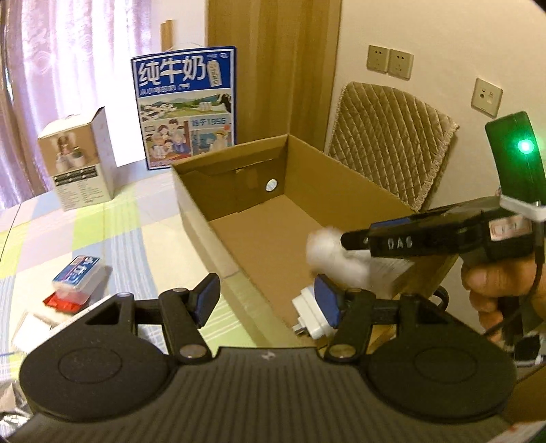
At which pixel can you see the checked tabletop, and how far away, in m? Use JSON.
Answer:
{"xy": [119, 222], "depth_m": 0.419}

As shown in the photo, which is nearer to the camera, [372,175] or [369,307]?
[369,307]

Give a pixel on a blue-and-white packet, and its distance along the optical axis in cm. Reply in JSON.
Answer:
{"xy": [77, 273], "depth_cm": 27.0}

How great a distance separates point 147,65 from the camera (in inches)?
16.08

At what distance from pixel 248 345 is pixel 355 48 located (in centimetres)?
91.0

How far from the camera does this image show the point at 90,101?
0.98 m

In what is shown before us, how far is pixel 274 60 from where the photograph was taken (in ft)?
2.17

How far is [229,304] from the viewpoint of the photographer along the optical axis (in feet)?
0.99

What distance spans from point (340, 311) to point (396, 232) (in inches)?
3.43

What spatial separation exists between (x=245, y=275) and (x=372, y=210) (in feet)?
0.70

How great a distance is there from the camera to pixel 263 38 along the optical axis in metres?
0.60

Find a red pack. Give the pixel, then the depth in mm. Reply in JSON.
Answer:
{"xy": [63, 302], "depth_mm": 250}

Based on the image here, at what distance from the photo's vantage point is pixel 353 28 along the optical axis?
66.2cm

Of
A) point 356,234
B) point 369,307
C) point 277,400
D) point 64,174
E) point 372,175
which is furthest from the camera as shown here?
point 372,175

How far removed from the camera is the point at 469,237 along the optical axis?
111 millimetres

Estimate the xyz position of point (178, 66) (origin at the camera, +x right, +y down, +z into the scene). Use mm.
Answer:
(-182, -306, 428)

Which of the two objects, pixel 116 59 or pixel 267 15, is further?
pixel 116 59

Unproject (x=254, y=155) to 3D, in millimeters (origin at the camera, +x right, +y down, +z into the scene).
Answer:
(-22, -99, 402)

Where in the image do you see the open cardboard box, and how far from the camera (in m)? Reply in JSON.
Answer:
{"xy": [191, 204], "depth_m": 0.273}

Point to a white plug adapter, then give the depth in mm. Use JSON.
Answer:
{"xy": [312, 317], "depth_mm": 243}

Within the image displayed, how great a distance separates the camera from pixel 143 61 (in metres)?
0.40

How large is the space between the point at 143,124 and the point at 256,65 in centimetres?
37.0
